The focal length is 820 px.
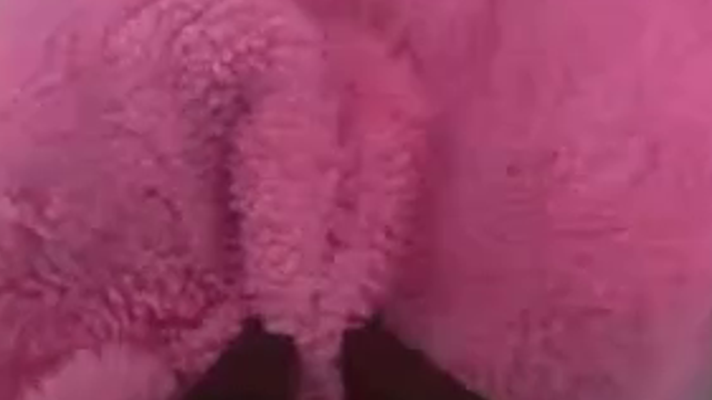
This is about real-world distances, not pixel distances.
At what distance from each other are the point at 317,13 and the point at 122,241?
0.039 metres

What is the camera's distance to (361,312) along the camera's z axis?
0.100m

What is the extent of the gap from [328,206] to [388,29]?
0.088 ft

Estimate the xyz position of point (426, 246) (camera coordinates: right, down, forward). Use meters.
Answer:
(0.008, 0.006, 0.107)

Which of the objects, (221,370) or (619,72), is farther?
(619,72)

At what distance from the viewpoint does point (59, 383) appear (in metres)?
0.095

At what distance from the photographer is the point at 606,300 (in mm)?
110

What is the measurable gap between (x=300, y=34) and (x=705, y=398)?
0.251 feet

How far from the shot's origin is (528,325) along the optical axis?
0.352 ft

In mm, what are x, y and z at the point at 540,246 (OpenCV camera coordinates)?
(23, 6, 109)

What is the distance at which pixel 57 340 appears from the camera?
97 millimetres

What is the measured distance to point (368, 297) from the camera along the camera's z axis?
0.331 feet

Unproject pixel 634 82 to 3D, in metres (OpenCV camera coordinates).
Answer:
(0.036, -0.015, 0.114)

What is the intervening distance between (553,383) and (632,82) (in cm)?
4.1

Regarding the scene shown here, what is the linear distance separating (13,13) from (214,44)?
2.7cm

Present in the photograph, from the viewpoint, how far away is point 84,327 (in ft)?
0.321

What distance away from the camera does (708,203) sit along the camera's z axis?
0.114 m

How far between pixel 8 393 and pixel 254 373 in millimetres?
37

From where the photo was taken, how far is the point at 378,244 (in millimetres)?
102

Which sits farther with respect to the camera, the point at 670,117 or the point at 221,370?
the point at 670,117
